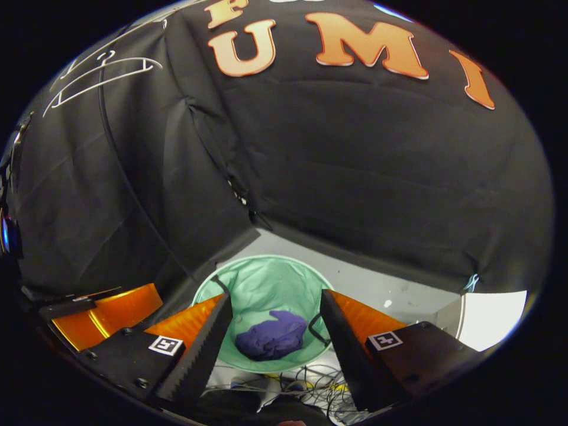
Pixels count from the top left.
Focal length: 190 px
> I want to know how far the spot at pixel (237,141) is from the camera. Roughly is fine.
839 millimeters.
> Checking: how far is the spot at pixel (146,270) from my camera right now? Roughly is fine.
825 millimeters.
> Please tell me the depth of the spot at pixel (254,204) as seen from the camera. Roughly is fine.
1065 millimeters.
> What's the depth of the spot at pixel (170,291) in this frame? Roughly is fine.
892 millimeters.
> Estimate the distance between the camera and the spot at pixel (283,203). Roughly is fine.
949 millimeters.
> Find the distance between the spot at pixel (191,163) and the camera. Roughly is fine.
881 millimeters.
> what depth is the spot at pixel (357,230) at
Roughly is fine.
816 millimeters.
